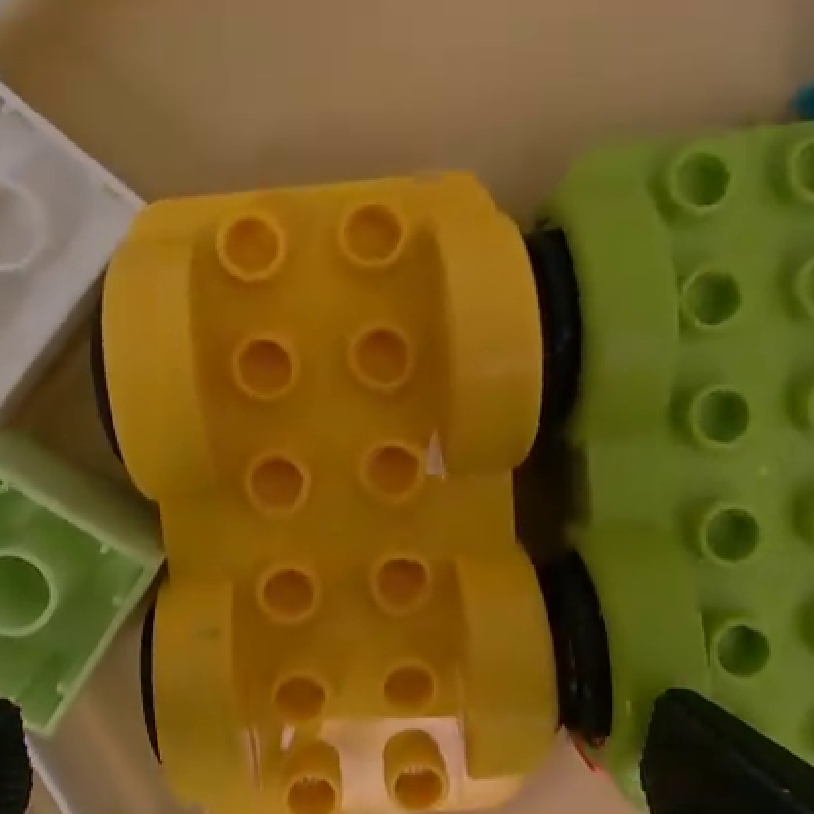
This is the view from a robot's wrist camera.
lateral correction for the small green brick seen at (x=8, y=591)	left
